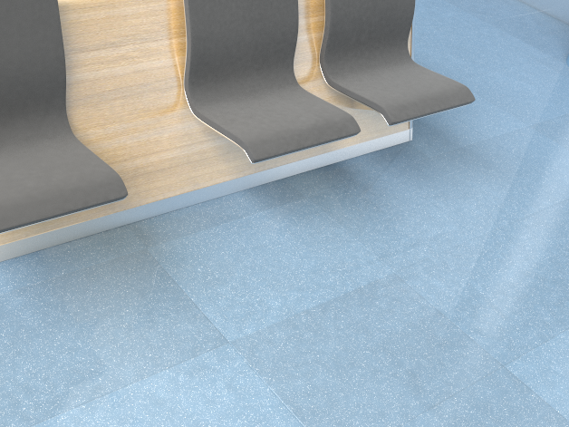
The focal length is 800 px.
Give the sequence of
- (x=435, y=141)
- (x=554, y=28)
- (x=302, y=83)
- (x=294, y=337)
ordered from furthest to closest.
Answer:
(x=554, y=28) → (x=435, y=141) → (x=302, y=83) → (x=294, y=337)

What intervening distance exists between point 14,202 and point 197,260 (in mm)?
768

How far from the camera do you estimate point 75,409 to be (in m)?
2.14

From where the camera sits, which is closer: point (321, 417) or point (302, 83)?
point (321, 417)

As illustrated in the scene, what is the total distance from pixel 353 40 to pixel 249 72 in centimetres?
53

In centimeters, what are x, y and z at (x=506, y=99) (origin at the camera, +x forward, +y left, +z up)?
(428, -116, 60)

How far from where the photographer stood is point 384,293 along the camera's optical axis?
281 centimetres

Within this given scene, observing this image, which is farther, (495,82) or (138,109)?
(495,82)

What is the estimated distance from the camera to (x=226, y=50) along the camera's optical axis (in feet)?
9.28

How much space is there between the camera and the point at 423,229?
3.16 m

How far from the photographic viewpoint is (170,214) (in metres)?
2.91

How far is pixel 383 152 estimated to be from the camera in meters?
3.58

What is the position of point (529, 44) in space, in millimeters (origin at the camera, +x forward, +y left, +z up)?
(4982, -1481, 1024)

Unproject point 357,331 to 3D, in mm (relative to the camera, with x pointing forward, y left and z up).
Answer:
(2625, -233, -378)

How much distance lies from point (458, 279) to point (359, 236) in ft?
1.26

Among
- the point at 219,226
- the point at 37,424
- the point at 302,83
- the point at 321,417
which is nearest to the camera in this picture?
the point at 37,424

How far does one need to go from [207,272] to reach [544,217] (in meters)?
1.52

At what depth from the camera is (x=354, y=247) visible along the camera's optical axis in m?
2.98

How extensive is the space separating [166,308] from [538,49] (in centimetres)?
334

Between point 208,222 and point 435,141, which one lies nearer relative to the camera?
point 208,222

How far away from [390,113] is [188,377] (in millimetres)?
1280

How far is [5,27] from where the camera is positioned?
2.28m

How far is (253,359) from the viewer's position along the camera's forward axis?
2430 mm
